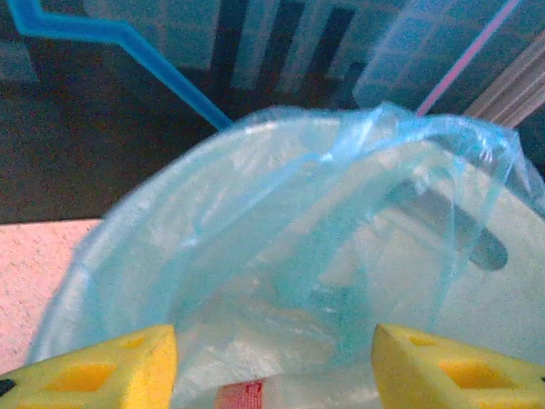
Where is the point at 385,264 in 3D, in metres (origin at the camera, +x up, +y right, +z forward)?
(-0.047, 0.089, 0.279)

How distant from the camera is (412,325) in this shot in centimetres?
28.4

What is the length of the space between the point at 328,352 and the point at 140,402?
0.996 ft

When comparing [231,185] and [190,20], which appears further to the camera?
[190,20]

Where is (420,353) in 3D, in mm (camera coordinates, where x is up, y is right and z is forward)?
(-30, 30, 72)

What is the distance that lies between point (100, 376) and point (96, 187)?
360 mm

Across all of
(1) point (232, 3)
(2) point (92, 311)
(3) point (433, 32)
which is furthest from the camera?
(3) point (433, 32)

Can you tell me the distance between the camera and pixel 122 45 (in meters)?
0.259

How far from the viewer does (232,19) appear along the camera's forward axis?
0.262 m

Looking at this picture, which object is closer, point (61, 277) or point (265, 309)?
point (265, 309)

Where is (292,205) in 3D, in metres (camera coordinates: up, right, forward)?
(-0.001, 0.010, 0.178)

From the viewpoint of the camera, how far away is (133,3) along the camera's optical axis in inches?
9.31

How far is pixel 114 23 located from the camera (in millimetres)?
244

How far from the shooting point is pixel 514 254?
21.6cm

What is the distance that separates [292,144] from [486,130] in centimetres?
10.4

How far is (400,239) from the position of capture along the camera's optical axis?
0.847 feet

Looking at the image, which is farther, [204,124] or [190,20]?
[204,124]

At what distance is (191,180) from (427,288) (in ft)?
0.656

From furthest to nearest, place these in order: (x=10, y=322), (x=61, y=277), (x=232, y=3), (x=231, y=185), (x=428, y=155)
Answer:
1. (x=61, y=277)
2. (x=10, y=322)
3. (x=232, y=3)
4. (x=428, y=155)
5. (x=231, y=185)

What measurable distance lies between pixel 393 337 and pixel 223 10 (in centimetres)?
25.2

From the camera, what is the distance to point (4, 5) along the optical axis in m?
0.220

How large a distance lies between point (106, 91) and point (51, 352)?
0.238 meters

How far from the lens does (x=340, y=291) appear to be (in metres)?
0.325
